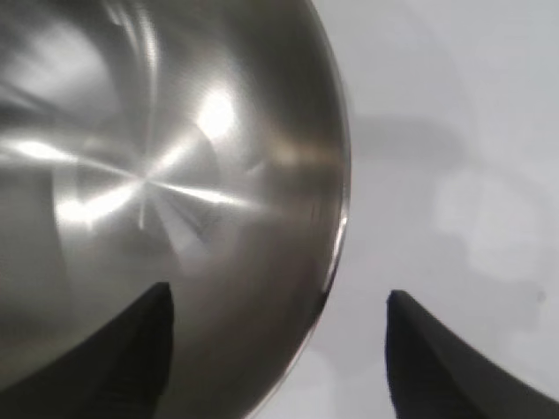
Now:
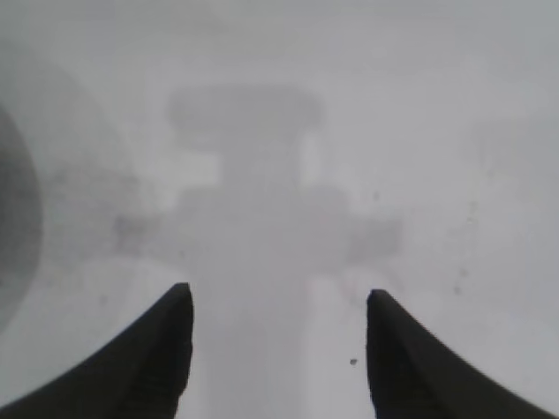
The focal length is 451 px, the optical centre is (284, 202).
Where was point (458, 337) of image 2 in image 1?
out of view
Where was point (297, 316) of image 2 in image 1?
out of view
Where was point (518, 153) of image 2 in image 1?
out of view
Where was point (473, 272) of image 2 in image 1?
out of view
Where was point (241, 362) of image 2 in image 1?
out of view
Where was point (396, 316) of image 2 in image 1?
on the gripper
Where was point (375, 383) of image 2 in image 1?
on the gripper
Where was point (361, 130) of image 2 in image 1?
[525, 219]
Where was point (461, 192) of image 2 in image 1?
out of view
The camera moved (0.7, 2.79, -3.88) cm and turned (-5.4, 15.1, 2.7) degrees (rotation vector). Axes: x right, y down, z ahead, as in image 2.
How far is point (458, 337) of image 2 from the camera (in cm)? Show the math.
Same point in image 1: out of view, so can't triangulate
Depth by eye ~ 30.7 cm
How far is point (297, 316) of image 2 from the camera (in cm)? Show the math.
Same point in image 1: out of view, so can't triangulate
Depth by eye ~ 29.6 cm
